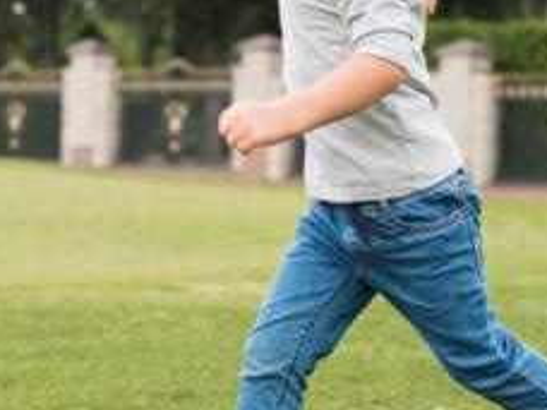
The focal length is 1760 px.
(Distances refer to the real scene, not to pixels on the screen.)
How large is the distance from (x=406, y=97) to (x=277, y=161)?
23013 mm

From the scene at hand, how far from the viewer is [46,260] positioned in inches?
463

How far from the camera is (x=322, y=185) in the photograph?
12.6 feet

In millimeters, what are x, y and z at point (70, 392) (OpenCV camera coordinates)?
(-690, 637, 6075)

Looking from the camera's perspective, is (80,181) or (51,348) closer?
(51,348)

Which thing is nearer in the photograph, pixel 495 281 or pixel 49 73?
pixel 495 281

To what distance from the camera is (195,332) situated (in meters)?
7.87

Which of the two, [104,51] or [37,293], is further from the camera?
[104,51]

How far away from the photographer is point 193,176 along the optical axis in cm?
2756

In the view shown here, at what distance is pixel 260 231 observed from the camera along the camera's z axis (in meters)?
14.4

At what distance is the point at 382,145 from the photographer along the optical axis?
12.5 ft

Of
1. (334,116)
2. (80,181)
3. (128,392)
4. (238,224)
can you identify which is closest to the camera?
(334,116)

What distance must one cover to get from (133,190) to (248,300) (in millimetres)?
9354

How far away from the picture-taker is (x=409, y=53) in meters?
3.64

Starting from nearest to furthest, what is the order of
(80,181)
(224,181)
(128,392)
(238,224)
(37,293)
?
(128,392) < (37,293) < (238,224) < (80,181) < (224,181)

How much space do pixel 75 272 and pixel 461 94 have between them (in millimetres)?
15402

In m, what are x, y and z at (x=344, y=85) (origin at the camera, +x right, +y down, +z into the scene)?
(0.14, -0.24, 3.53)

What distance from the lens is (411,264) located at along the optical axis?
3.83 metres

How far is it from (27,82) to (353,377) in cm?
2403

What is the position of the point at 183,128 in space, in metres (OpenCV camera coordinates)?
(-1.44, -1.23, 28.32)

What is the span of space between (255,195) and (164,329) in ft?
37.7

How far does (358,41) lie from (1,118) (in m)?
27.2

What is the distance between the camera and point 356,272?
12.8ft
